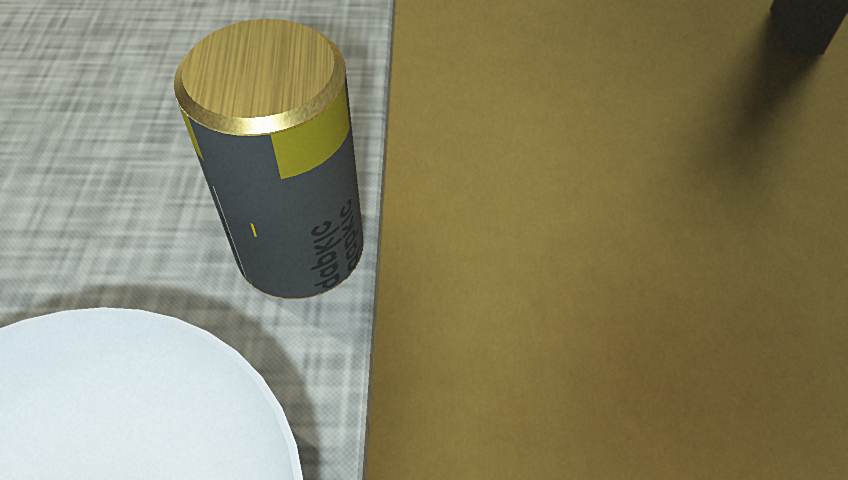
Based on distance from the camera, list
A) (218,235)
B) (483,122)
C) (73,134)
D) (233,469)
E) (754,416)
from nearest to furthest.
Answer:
(233,469)
(218,235)
(73,134)
(754,416)
(483,122)

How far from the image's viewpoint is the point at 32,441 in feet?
0.969

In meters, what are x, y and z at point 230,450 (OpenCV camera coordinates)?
(-0.079, 0.086, 0.287)

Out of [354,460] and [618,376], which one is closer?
[354,460]

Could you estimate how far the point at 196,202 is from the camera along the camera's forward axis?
0.386 m

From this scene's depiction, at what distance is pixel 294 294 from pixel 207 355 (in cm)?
6.3

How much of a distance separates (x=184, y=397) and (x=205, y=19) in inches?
11.43

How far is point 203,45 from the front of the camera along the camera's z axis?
27.6 centimetres

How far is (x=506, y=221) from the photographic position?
4.579 feet

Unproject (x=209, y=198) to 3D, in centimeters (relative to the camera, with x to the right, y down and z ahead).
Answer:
(-11.9, -2.3, 38.8)

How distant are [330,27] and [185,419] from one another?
28.8cm

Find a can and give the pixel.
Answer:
[276,152]

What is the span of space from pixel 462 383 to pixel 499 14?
1028mm

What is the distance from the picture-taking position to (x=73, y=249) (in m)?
0.367

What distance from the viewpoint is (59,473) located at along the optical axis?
29.3cm

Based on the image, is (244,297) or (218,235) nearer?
(244,297)

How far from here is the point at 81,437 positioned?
300 millimetres

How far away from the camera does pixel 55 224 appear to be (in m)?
0.377
